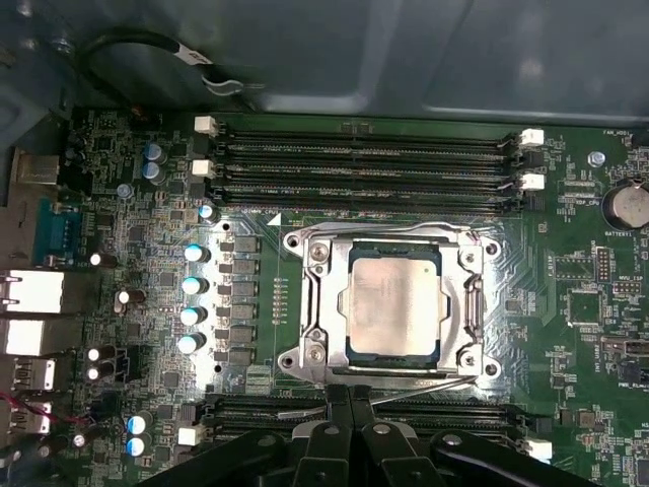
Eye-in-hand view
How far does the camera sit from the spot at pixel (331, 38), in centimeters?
14.2 cm
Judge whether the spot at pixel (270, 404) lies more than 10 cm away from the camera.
yes
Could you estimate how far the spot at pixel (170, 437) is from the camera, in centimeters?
18.2 cm
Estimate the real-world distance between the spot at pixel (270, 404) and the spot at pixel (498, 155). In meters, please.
0.157 m
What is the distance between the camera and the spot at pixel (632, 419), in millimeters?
184 mm
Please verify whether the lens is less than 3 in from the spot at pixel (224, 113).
no
